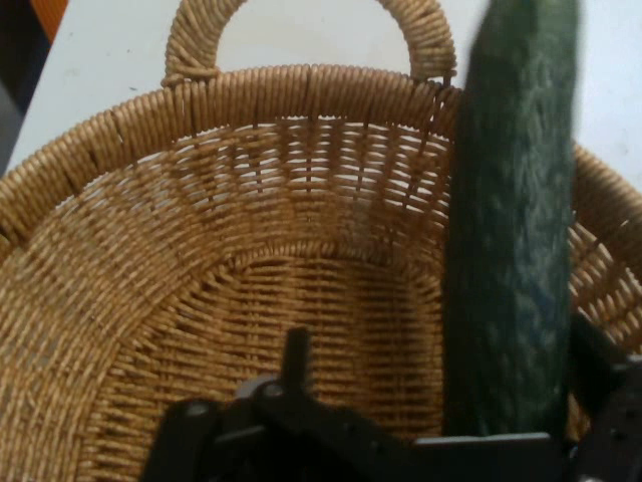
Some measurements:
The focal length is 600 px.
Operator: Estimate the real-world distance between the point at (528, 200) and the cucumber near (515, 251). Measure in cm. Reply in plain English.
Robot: The 3D distance between the point at (528, 200) and the cucumber near (515, 251) comes to 1.4 centimeters.
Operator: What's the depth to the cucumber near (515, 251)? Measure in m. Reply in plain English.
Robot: From the lens, the cucumber near (515, 251) is about 0.159 meters away.
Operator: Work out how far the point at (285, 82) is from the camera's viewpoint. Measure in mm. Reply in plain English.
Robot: The point at (285, 82) sits 255 millimeters from the camera.
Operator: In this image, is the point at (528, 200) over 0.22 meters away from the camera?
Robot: no
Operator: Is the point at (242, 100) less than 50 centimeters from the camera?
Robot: yes
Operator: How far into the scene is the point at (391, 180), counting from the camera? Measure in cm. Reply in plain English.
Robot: The range from the camera to the point at (391, 180) is 27.8 centimeters.
